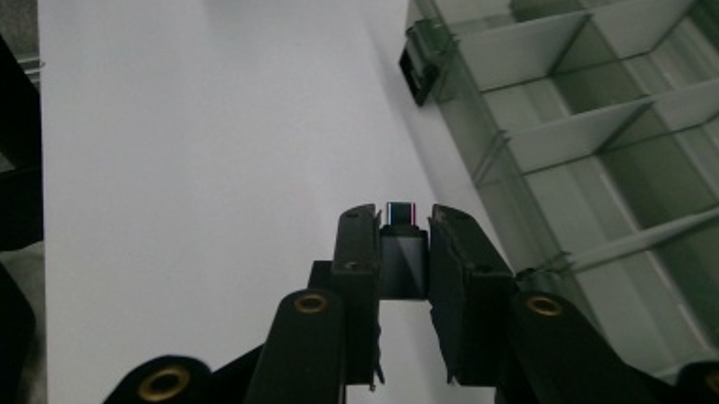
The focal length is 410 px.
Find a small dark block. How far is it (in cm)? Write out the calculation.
Pixel: (401, 255)
Opposite edges: (403, 202), (403, 299)
Span in the image = 299 - 202 = 97 px
Real span ≈ 2.1 cm
Depth = focal length · real span / span in the image = 410 · 2.1 / 97 = 8.9 cm
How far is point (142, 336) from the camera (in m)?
0.16
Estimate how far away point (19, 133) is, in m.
0.39
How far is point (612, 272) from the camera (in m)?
0.17
